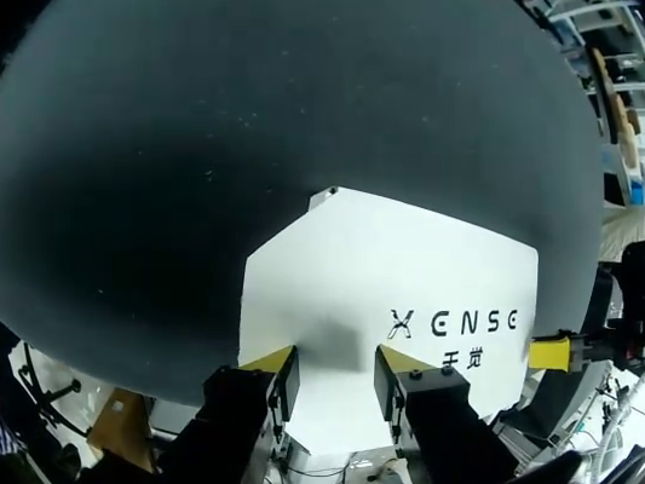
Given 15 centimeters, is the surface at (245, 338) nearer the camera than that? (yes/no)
yes
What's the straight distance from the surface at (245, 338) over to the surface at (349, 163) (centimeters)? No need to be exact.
about 12 centimeters
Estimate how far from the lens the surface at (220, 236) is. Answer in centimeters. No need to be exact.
about 15 centimeters
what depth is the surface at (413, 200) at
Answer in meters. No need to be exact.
about 0.18 meters
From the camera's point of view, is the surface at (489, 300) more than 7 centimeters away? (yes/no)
yes
